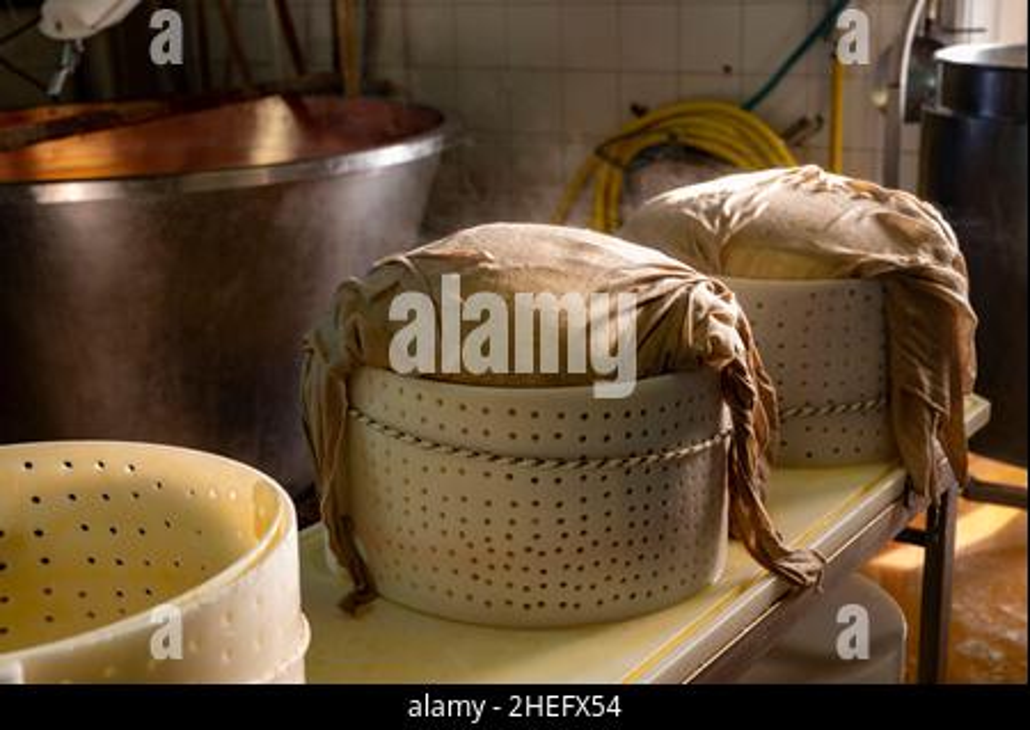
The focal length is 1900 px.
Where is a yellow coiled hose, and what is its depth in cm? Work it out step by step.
Position in the image: (680, 131)
Endpoints: (566, 188), (763, 122)
Apparent size = √((763 − 566)² + (188 − 122)²) = 208 px
Real size ≈ 48.3 cm
Distance = focal length × real size / apparent size = 1900 × 48.3 / 208 = 441.2 cm
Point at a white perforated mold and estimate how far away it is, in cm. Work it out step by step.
Position in the image: (539, 497)
Endpoints: (355, 493), (722, 502)
Apparent size = √((722 − 355)² + (502 − 493)²) = 367 px
Real size ≈ 39.0 cm
Distance = focal length × real size / apparent size = 1900 × 39.0 / 367 = 201.9 cm
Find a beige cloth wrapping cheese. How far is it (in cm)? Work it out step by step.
Position in the image: (550, 266)
Endpoints: (317, 330), (770, 385)
Apparent size = √((770 − 317)² + (385 − 330)²) = 456 px
Real size ≈ 49.3 cm
Distance = focal length × real size / apparent size = 1900 × 49.3 / 456 = 205.4 cm
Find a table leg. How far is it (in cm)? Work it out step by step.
Position in the image: (937, 586)
Endpoints: (930, 683), (953, 483)
Apparent size = √((953 − 930)² + (683 − 483)²) = 201 px
Real size ≈ 28.4 cm
Distance = focal length × real size / apparent size = 1900 × 28.4 / 201 = 268.5 cm
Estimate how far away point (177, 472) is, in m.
1.896
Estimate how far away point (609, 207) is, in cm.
455.8
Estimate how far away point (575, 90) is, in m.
4.748
